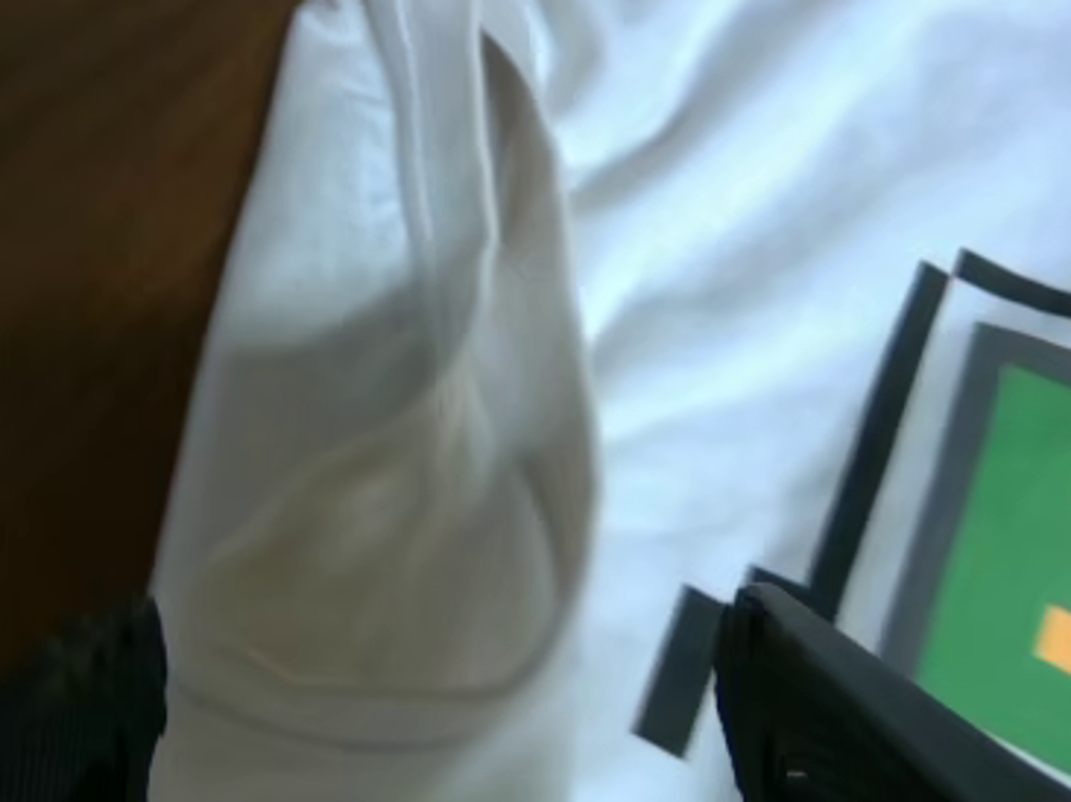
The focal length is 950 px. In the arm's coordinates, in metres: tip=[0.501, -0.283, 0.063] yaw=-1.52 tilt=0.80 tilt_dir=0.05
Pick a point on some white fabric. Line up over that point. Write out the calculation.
White fabric: at (759, 36)
Where the gripper would land: (433, 637)
Error right in the image ~ 0.064 m
Error up in the image ~ 0.115 m
Image right, in the arm's axes = (cos(yaw), sin(yaw)) = (cos(-1.52), sin(-1.52)) = (0.051, -0.999)
Image up, in the arm's axes = (-sin(yaw), cos(yaw)) = (0.999, 0.051)
Move = error right * image right + error up * image up = 0.064 * (0.051, -0.999) + 0.115 * (0.999, 0.051) = (0.118, -0.058) m
Goal = tip + move = (0.501, -0.283) + (0.118, -0.058) = (0.619, -0.341) m
Distance to move = sqrt(0.118**2 + (-0.058)**2) = 0.131 m
Lined up to begin with (within 0.02 m)? 0.131 >= 0.02, so no
